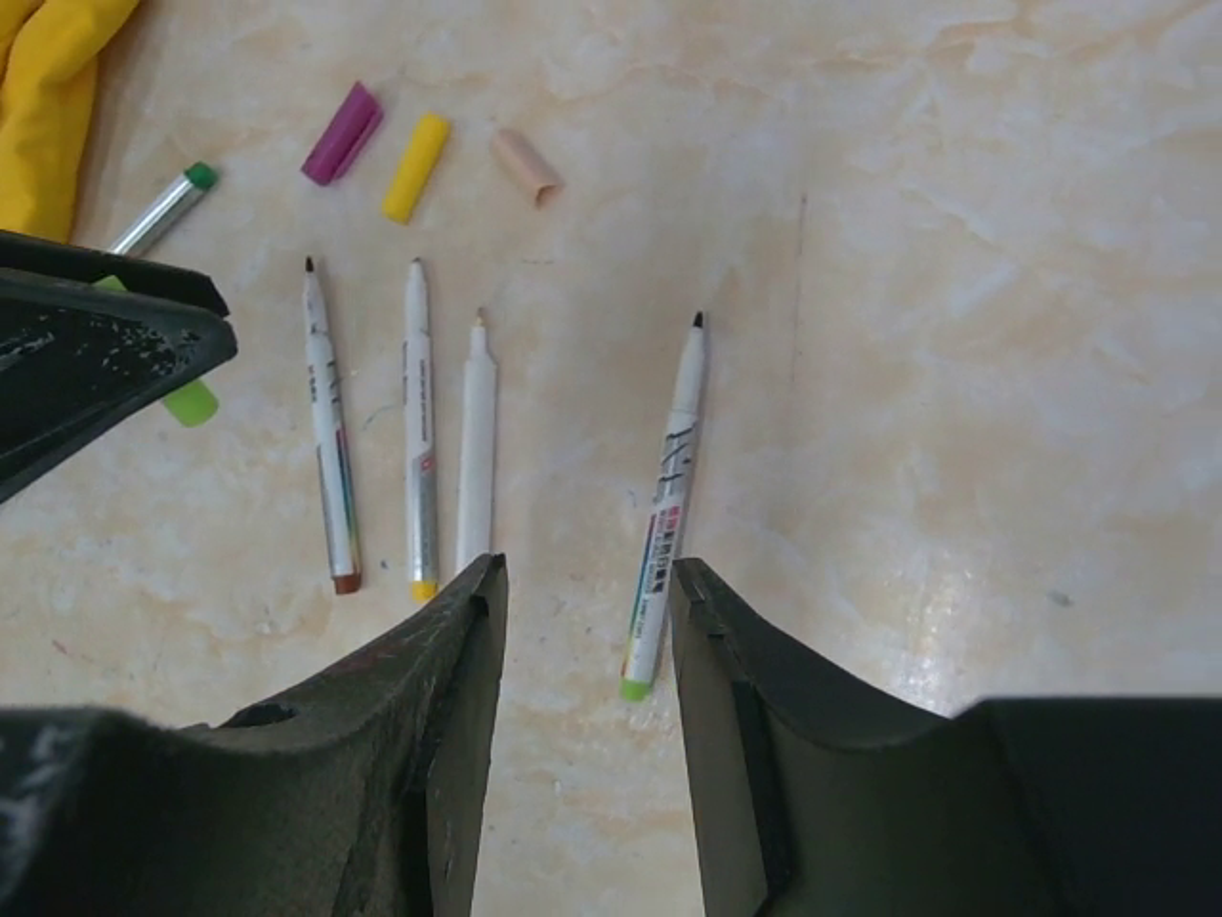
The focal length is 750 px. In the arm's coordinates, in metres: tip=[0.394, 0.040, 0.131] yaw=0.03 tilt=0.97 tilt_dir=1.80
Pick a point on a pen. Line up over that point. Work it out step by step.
Pen: at (663, 535)
Spot straight below the gripper: (686, 547)
Offset right in the picture ≈ -0.008 m
Offset up in the picture ≈ 0.003 m
Picture right, in the arm's axes = (cos(yaw), sin(yaw)) = (cos(0.03), sin(0.03)) = (1.000, 0.030)
Picture up, in the arm's axes = (-sin(yaw), cos(yaw)) = (-0.030, 1.000)
Move = offset right · picture right + offset up · picture up = -0.008 · (1.000, 0.030) + 0.003 · (-0.030, 1.000) = (-0.008, 0.003) m
Goal = tip + move = (0.394, 0.040) + (-0.008, 0.003) = (0.386, 0.043) m
Length of the move = √((-0.008)² + 0.003²) = 0.009 m
Lined up before the move (within 0.02 m)? 0.009 < 0.02, so yes
